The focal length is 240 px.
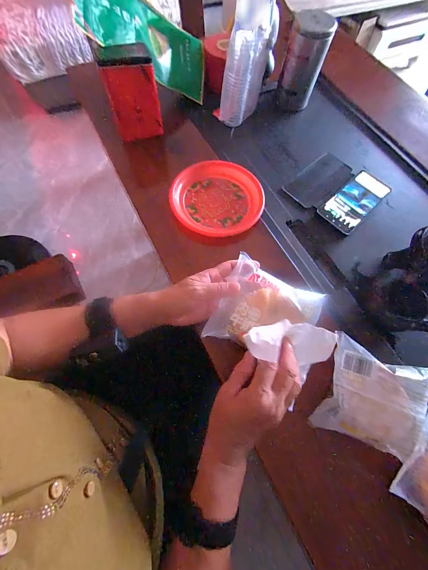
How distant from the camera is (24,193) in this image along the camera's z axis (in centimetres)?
141.3

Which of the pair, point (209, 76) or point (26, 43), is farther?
point (26, 43)

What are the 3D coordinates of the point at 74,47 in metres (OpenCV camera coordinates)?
(-0.740, -1.263, 1.288)

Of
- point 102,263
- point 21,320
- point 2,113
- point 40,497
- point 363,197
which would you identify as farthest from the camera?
point 2,113

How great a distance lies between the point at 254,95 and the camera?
2.057 feet

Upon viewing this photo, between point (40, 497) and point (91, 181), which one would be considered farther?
point (91, 181)

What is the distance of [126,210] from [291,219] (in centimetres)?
109.9

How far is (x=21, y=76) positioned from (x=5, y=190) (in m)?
0.632

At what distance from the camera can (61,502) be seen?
204 millimetres

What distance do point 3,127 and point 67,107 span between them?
0.391 metres

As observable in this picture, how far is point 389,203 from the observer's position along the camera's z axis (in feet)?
1.652

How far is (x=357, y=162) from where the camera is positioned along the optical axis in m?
0.551

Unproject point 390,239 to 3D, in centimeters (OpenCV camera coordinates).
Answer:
(33.9, -8.6, 46.5)

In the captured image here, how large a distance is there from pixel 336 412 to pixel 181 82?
703mm

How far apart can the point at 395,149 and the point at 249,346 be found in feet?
1.943

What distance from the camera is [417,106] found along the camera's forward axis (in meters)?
0.621

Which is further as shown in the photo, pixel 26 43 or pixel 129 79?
pixel 26 43

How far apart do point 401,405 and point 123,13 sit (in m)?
0.785

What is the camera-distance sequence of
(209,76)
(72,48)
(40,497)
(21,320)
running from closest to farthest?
1. (40,497)
2. (21,320)
3. (209,76)
4. (72,48)

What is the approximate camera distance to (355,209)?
477 millimetres

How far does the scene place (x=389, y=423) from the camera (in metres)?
0.290

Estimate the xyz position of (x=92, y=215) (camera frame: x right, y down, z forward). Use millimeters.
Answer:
(-664, -380, 1327)

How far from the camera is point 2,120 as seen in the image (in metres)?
1.466
